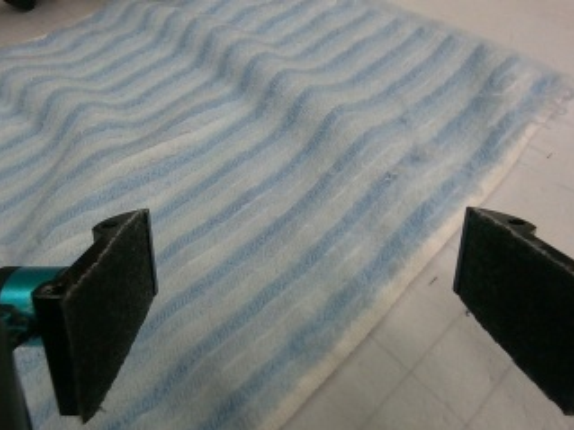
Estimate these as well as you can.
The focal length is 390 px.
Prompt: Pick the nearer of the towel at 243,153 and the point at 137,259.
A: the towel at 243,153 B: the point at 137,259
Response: B

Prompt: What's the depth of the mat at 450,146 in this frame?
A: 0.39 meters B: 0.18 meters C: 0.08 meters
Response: B

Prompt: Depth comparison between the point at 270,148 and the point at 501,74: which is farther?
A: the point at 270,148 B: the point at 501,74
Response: B

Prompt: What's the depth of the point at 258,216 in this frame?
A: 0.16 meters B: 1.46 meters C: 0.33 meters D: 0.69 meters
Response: A

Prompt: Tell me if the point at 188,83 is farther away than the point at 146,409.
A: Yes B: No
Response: A

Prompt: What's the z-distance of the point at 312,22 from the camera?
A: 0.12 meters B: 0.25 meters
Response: B

